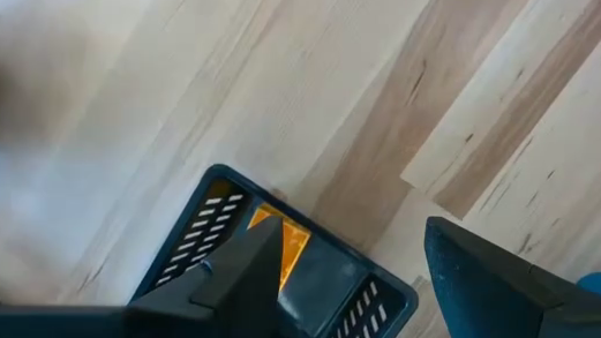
the dark slotted basket located at (x=203, y=231) forward distance from tips along the approach axis = 0.08 m
gripper lateral delta to the dark slotted basket located at (x=203, y=231) = 0.08 m to the left
